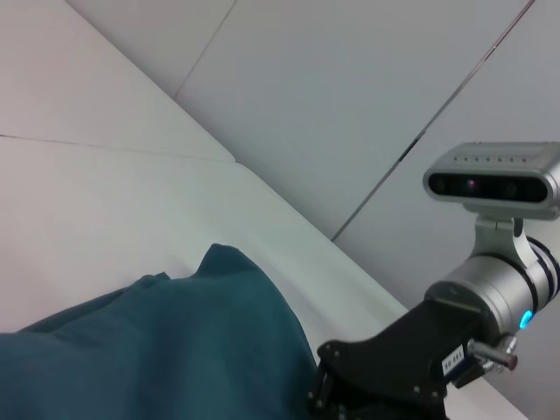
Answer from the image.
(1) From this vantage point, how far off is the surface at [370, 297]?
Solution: 73.3 centimeters
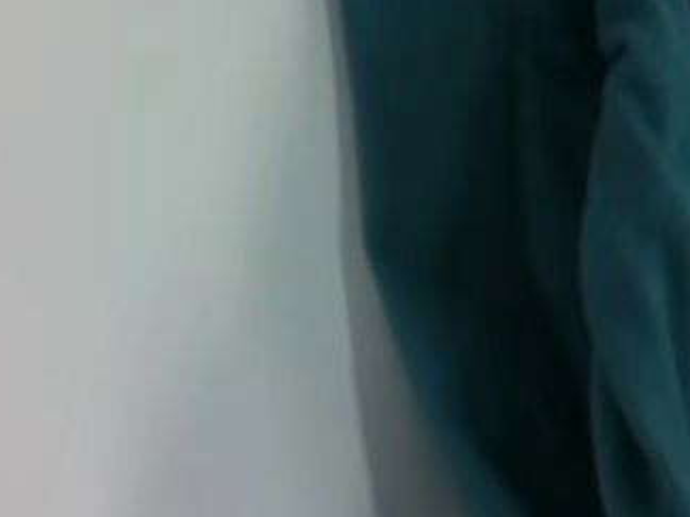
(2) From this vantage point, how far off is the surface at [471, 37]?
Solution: 23.0 centimeters
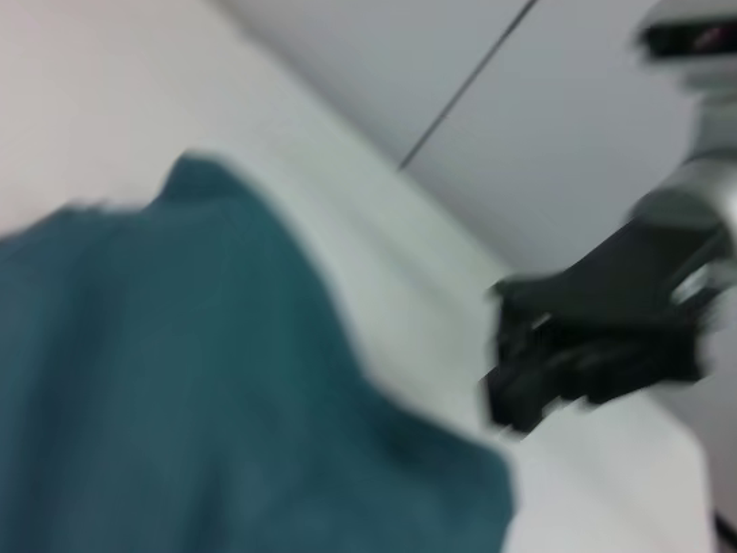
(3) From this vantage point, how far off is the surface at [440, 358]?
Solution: 54.1 centimeters
